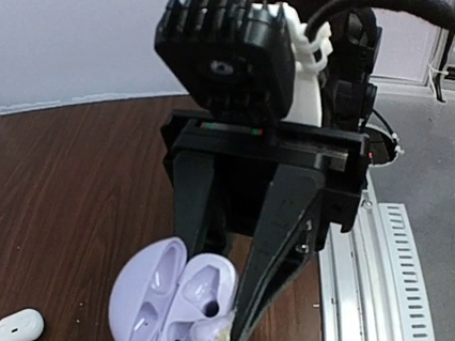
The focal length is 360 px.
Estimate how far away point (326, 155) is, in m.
0.15
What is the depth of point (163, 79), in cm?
69.5
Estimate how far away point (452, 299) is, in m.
0.34
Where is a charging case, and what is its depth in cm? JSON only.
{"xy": [170, 315], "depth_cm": 12.7}
